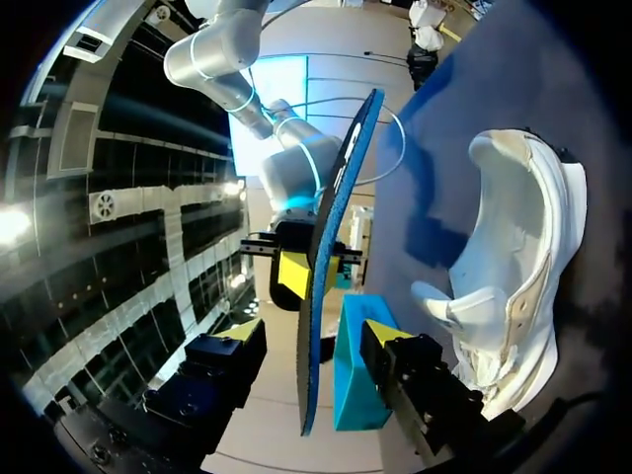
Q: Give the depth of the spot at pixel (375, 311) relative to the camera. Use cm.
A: approx. 59.6 cm
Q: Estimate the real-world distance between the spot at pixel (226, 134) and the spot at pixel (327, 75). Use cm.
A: approx. 458.9 cm
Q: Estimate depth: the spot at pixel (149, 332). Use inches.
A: approx. 119.4 in
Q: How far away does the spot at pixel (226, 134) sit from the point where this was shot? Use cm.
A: approx. 513.3 cm
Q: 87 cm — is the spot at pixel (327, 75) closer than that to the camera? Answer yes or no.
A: no
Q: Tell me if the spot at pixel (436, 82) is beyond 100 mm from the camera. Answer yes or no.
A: yes
